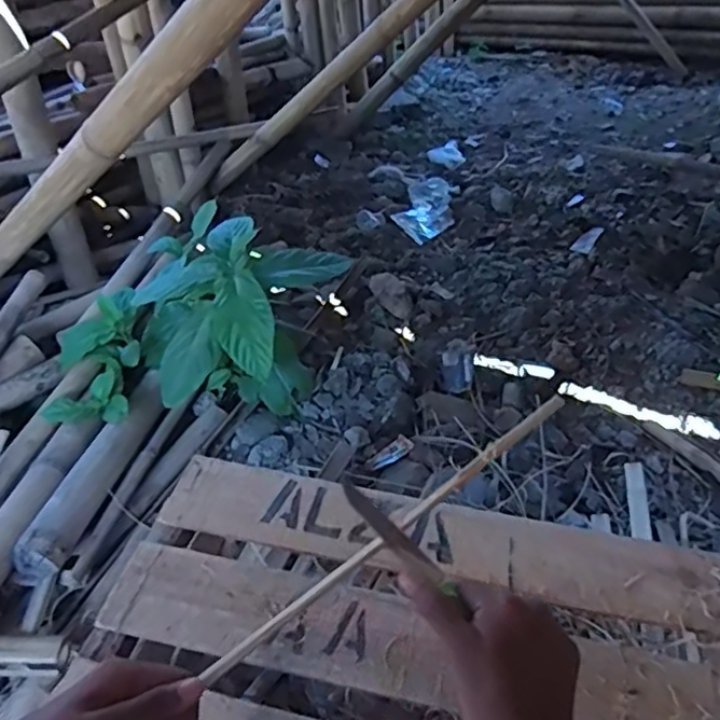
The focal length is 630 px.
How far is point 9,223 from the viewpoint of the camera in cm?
110.0

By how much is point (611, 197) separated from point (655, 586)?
6.192 ft

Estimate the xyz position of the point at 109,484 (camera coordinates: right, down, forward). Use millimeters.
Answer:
(-437, 217, 1104)

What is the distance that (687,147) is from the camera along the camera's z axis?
99.82 inches

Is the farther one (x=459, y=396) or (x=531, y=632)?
(x=459, y=396)

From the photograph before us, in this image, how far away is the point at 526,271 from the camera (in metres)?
1.82

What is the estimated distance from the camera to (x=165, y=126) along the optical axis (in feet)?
5.83

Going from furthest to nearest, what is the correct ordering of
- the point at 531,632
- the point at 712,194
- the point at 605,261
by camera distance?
the point at 712,194, the point at 605,261, the point at 531,632

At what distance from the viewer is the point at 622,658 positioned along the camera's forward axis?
564mm

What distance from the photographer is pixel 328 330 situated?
1.64m

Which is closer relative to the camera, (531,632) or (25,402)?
(531,632)

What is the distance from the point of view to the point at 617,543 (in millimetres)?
654

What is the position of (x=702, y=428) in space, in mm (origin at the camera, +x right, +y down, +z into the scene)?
(722, 144, 1336)

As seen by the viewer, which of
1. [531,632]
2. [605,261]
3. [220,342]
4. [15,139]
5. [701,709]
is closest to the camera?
[531,632]

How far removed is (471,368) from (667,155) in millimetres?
1543

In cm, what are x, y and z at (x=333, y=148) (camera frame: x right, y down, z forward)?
(-10.8, -87.0, 260.2)

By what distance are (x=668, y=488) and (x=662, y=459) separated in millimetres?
77

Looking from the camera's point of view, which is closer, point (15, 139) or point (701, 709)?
point (701, 709)

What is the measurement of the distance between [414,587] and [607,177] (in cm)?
231.7

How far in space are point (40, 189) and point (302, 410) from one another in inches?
26.35

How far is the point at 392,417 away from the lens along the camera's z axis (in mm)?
1396

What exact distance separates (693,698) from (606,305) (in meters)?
1.27

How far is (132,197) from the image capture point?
197.6 cm
